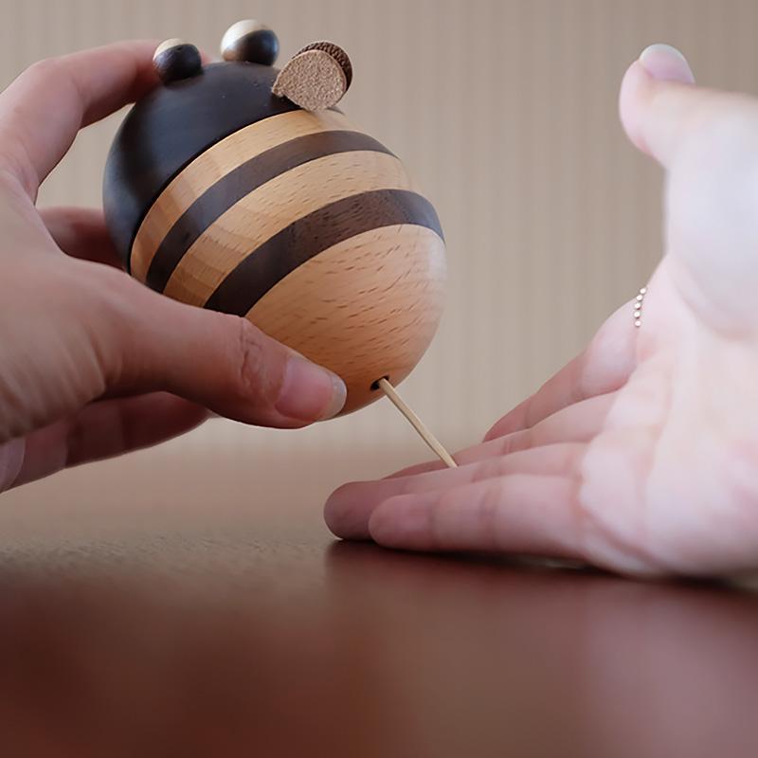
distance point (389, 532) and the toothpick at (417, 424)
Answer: Around 32 millimetres.
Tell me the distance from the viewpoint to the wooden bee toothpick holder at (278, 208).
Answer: Around 359 millimetres.
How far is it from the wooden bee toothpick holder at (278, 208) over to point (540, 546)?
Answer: Around 89 millimetres.
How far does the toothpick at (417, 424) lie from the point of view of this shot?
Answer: Around 388 millimetres.
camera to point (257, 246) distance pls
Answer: Around 359 millimetres.
